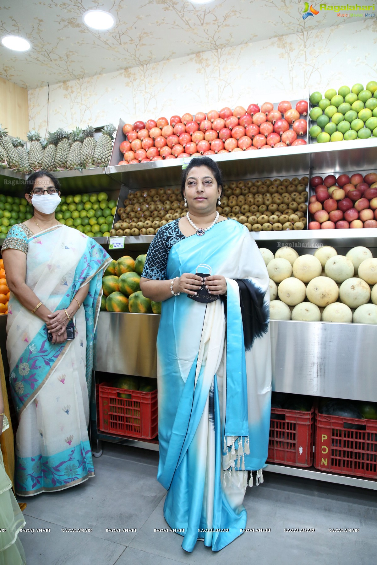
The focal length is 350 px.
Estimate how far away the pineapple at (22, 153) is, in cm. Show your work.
Edge pixels: (18, 137), (26, 173)
Physical size ≈ 38.8 cm
Size in pixels = sqrt((26 - 18)^2 + (173 - 137)^2) = 37 px
Depth = focal length * physical size / size in pixels = 350 * 38.8 / 37 = 367.0 cm
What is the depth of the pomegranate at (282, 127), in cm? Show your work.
Edge pixels: (275, 132), (286, 121)
Physical size ≈ 13.5 cm
Size in pixels = sqrt((286 - 275)^2 + (132 - 121)^2) = 16 px
Depth = focal length * physical size / size in pixels = 350 * 13.5 / 16 = 295.3 cm
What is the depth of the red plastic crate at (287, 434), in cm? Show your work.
Edge pixels: (290, 409), (290, 465)
Physical size ≈ 34.2 cm
Size in pixels = 465 - 409 = 56 px
Depth = focal length * physical size / size in pixels = 350 * 34.2 / 56 = 213.8 cm
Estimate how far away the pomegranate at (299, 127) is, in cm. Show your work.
Edge pixels: (300, 118), (300, 135)
Physical size ≈ 14.6 cm
Size in pixels = 135 - 118 = 17 px
Depth = focal length * physical size / size in pixels = 350 * 14.6 / 17 = 300.6 cm
